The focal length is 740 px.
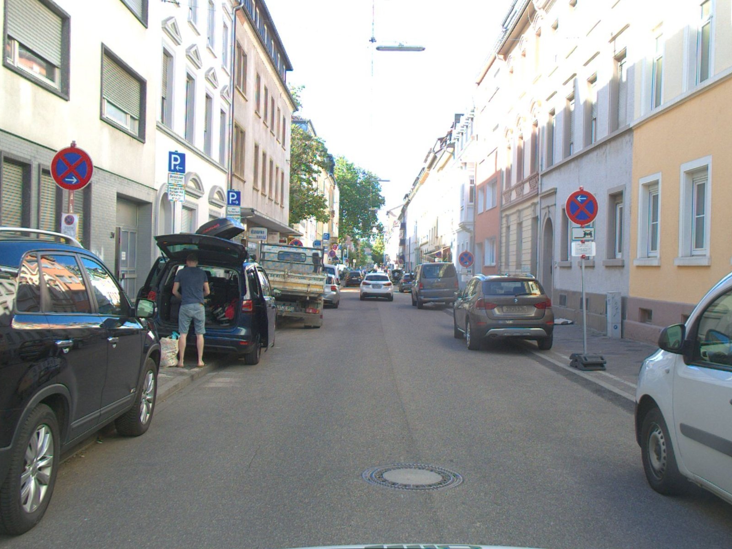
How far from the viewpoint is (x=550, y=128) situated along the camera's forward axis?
85.6 feet

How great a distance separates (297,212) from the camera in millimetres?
57560

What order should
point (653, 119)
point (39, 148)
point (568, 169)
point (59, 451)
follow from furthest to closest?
point (568, 169) → point (653, 119) → point (39, 148) → point (59, 451)

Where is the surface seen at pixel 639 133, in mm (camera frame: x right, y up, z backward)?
(6409, 3142, -17140)

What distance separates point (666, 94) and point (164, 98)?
44.1ft

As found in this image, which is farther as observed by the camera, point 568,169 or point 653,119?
point 568,169

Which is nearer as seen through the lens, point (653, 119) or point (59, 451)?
point (59, 451)

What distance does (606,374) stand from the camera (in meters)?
11.5

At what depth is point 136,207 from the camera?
19416 millimetres

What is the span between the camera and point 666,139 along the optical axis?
15.5m

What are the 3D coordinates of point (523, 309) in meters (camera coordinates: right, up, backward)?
(3.20, -0.68, -14.96)

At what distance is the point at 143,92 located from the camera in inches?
730

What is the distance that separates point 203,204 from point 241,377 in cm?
1533

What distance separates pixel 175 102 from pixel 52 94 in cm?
848

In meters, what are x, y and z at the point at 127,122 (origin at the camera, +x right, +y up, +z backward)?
(-5.68, 3.45, -17.72)

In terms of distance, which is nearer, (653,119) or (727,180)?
(727,180)

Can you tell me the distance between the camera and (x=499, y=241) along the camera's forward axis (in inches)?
1370

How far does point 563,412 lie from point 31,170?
30.9 ft

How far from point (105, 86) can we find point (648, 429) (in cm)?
1390

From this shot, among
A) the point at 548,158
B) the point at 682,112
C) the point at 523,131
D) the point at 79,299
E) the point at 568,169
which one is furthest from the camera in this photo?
the point at 523,131

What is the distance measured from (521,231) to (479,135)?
1199cm

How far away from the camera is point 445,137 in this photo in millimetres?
65044

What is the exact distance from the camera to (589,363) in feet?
40.3
